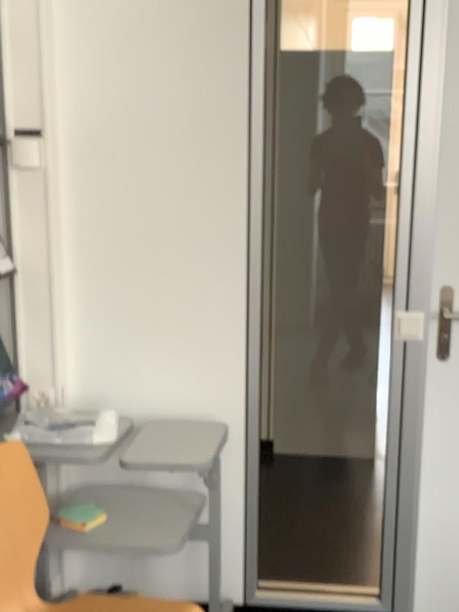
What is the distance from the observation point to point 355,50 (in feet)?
13.5

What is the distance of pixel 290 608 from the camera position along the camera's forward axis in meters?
3.02

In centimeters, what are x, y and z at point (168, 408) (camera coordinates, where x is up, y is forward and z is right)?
(-31, 288, -19)

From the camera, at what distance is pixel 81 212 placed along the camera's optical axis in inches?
110

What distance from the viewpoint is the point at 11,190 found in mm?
2731

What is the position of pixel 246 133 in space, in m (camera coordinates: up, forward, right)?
(0.49, 2.67, 0.05)

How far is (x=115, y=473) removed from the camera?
2.63 m

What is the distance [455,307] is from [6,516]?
4.57ft

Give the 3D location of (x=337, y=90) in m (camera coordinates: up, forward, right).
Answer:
(0.96, 4.18, 0.48)

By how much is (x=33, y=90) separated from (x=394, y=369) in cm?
132

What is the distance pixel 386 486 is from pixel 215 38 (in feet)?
4.64

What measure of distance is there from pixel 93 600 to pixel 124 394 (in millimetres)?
649

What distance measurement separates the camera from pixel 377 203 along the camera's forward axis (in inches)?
166

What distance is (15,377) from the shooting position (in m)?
2.84

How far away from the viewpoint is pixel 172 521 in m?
2.67

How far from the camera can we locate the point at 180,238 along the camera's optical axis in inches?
109
